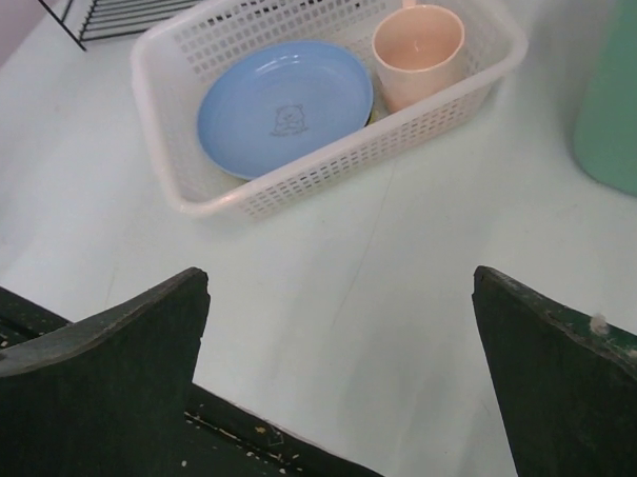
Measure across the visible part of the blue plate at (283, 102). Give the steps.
Actual size ≈ 19.8 cm
Opposite edges: (199, 142), (362, 64)
Apparent size = √((362 - 199)² + (142 - 64)²) = 181 px
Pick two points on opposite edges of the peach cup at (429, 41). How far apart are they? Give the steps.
Actual size ≈ 9.2 cm
Opposite edges: (377, 68), (463, 24)
Apparent size = √((463 - 377)² + (68 - 24)²) = 97 px
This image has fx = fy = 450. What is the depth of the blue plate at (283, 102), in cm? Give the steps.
Distance from the camera = focal length × actual size / apparent size = 450 × 19.8 / 181 = 49.2 cm
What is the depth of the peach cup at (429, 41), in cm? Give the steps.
Distance from the camera = focal length × actual size / apparent size = 450 × 9.2 / 97 = 42.7 cm
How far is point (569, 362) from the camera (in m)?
0.087
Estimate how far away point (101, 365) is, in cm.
8.3
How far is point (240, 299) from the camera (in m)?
0.453
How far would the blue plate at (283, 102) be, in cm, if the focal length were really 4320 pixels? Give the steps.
Distance from the camera = focal length × actual size / apparent size = 4320 × 19.8 / 181 = 472.6 cm
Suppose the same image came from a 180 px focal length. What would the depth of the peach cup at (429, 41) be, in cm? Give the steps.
Distance from the camera = focal length × actual size / apparent size = 180 × 9.2 / 97 = 17.1 cm
